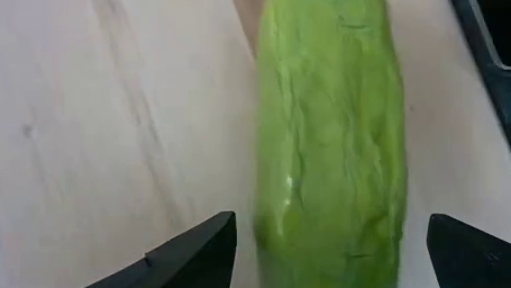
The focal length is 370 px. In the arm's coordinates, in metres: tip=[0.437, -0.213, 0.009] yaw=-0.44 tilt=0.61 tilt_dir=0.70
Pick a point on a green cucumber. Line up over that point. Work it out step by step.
Green cucumber: pixel (332, 153)
Spot straight below the gripper: (340, 231)
Error right in the image ≈ -0.011 m
Error up in the image ≈ 0.018 m
Image right, in the arm's axes = (cos(yaw), sin(yaw)) = (cos(-0.44), sin(-0.44)) = (0.905, -0.426)
Image up, in the arm's axes = (-sin(yaw), cos(yaw)) = (0.426, 0.905)
Move = error right × image right + error up × image up = -0.011 × (0.905, -0.426) + 0.018 × (0.426, 0.905) = (-0.002, 0.021) m
New position = tip + move = (0.437, -0.213) + (-0.002, 0.021) = (0.435, -0.192) m
Distance to move = √((-0.002)² + 0.021²) = 0.021 m
Lined up to begin with (within 0.02 m)? 0.021 ≥ 0.02, so no
